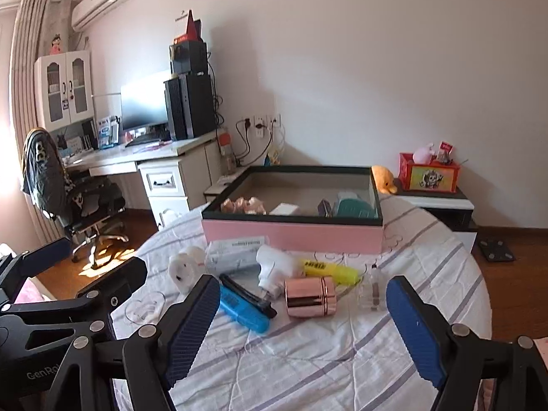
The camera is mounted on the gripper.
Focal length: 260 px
The breadth of the rose-gold cylinder is about 50 millimetres.
Between the yellow highlighter @ (342, 273) and the rose-gold cylinder @ (311, 296), the distance is 69 millimetres.
The range from the camera to the blue highlighter @ (233, 305) is 263 millimetres.
